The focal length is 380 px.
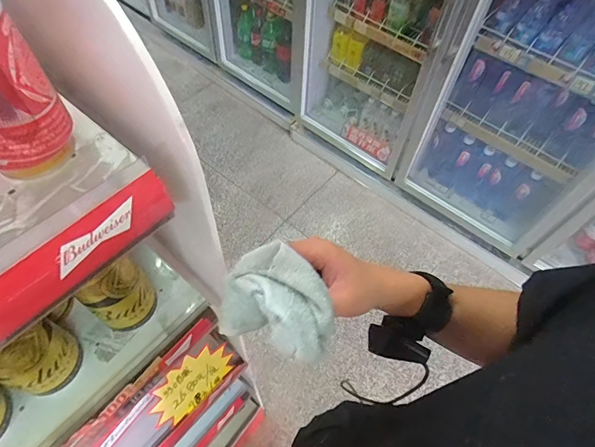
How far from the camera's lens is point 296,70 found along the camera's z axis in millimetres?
1911

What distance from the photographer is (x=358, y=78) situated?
1.69 metres

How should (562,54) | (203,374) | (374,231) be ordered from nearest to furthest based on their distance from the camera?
1. (203,374)
2. (562,54)
3. (374,231)

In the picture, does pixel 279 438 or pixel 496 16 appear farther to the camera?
pixel 279 438

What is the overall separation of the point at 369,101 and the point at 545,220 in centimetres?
86.7

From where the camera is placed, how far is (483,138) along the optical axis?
1446mm

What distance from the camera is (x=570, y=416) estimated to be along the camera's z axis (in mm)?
278

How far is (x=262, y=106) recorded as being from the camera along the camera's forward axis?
6.948 feet

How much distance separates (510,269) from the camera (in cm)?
161.9

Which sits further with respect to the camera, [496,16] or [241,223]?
[241,223]

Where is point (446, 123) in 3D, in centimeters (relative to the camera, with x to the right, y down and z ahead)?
(58.4, -39.2, 149.7)

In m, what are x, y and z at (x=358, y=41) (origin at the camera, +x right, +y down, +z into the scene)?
(0.257, -0.759, 1.597)

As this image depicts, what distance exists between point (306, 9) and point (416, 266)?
1.23m

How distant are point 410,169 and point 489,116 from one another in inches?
14.74

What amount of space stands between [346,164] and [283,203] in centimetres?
37.1

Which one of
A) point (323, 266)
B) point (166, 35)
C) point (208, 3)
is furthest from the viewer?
point (166, 35)

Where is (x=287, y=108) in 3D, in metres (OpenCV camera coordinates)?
(-0.054, -0.607, 2.016)

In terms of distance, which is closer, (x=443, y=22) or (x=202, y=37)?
(x=443, y=22)

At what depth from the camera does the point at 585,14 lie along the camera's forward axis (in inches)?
41.20

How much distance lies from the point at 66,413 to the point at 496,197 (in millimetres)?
1609

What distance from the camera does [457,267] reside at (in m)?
1.74

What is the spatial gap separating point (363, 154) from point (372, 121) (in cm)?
15.5

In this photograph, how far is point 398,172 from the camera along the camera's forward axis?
5.739ft
